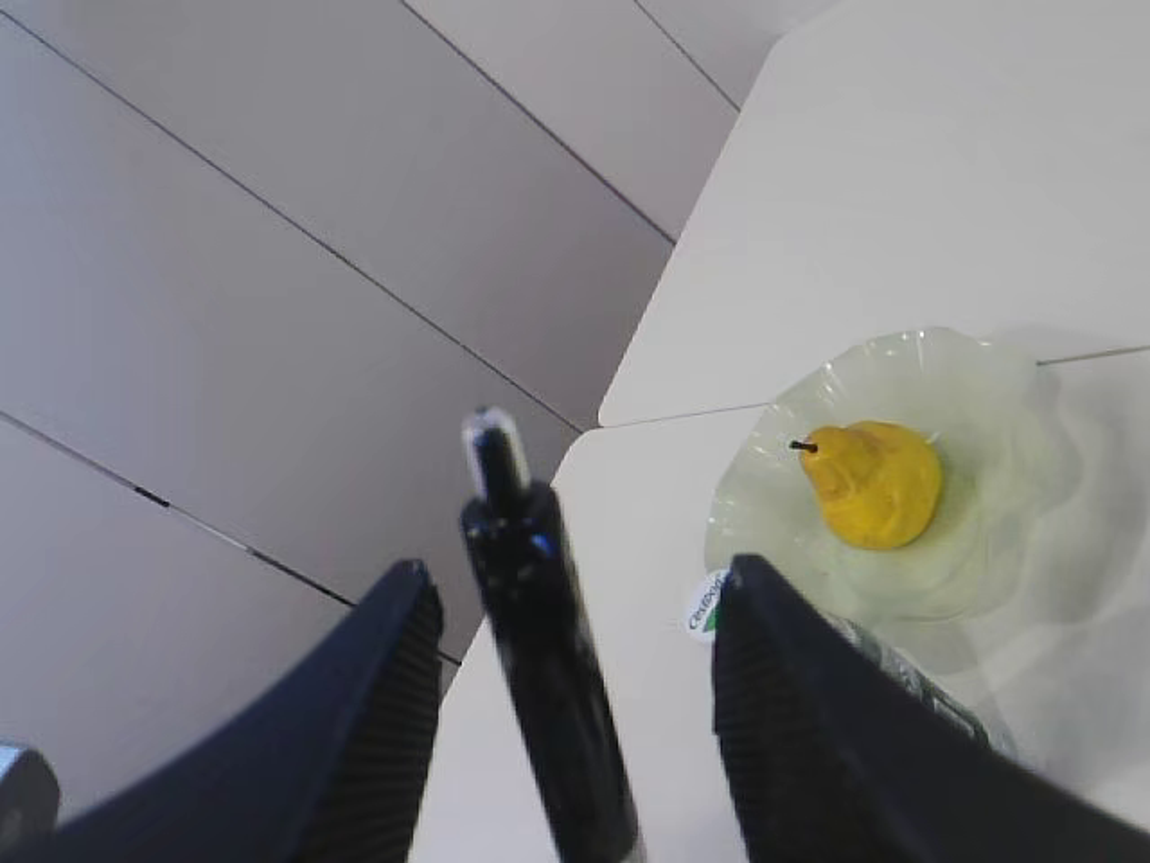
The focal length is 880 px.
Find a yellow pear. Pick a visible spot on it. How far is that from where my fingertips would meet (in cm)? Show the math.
Where the fingertips would meet: pixel (570, 582), depth ~ 12.1 cm
Yellow pear: pixel (872, 471), depth ~ 48.7 cm
Ahead = object depth - fingertip depth = 48.7 - 12.1 = 36.6 cm
Right of the fingertips ~ 16.3 cm
Down from the fingertips ~ 1.6 cm
Distance = sqrt(ahead**2 + right**2 + down**2) = sqrt(36.6**2 + 16.3**2 + 1.6**2) = 40.1 cm
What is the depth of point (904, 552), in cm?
51.1
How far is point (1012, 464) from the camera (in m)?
0.479
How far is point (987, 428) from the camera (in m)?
0.503
